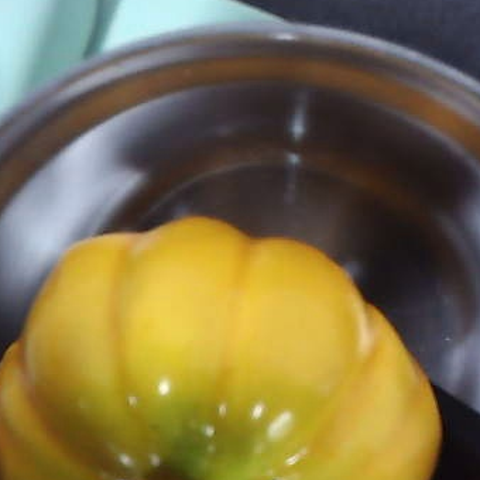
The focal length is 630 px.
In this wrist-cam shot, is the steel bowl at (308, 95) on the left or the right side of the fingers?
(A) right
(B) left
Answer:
(A) right
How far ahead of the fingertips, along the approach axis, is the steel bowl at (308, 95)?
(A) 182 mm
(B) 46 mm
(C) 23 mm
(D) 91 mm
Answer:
(B) 46 mm
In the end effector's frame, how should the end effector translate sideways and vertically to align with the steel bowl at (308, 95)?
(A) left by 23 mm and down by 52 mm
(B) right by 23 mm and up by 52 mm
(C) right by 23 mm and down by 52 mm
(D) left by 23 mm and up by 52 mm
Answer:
(B) right by 23 mm and up by 52 mm
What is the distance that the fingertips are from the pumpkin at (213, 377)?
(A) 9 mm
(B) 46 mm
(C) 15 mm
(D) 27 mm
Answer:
(B) 46 mm
